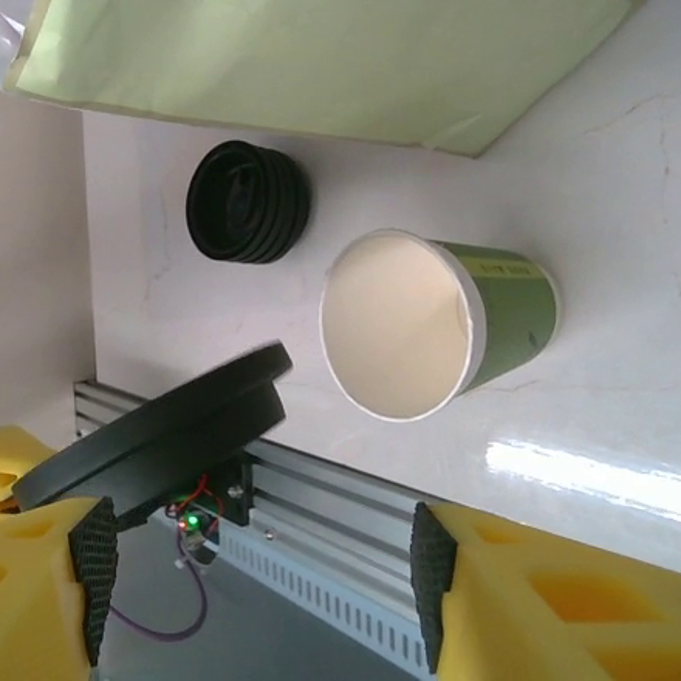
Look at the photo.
Query: I wonder which is closer to the gripper fingertips, the cup located at column 424, row 318 or the bag located at column 424, row 42.
Result: Closest is the bag.
